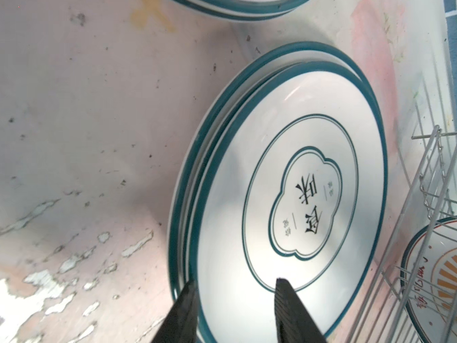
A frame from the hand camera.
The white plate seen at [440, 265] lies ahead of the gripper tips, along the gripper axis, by 5.2in.
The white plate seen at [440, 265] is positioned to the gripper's right.
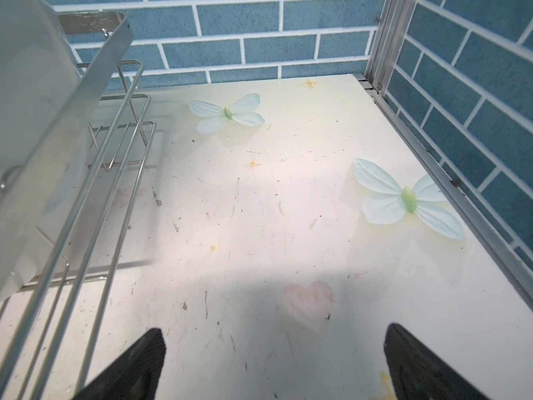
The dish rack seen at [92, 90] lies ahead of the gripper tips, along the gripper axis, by 3.5in.
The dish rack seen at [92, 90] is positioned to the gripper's left.
